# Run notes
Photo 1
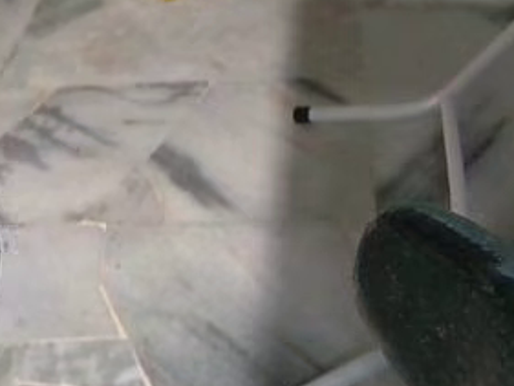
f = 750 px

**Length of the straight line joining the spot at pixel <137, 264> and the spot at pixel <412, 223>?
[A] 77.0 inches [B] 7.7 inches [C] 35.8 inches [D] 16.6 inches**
[C]

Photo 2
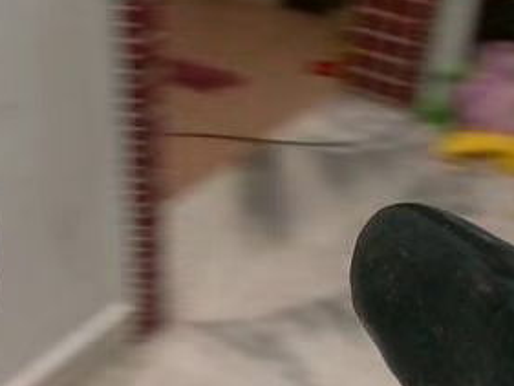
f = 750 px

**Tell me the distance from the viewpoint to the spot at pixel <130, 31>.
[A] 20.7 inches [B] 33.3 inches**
[B]

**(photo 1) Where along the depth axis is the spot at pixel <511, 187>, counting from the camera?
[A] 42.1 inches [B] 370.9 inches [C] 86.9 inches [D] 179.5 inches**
[A]

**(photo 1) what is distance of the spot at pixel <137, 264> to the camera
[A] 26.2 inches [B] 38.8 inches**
[B]

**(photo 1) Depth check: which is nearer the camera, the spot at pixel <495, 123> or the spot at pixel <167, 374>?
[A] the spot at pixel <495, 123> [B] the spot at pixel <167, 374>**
[B]

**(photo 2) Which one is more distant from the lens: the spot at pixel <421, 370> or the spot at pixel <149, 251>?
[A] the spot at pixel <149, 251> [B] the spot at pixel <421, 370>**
[A]

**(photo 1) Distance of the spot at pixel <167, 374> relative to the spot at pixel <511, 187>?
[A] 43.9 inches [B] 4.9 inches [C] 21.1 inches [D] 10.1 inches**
[C]

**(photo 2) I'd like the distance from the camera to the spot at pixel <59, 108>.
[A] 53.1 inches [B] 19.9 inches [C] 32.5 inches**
[C]

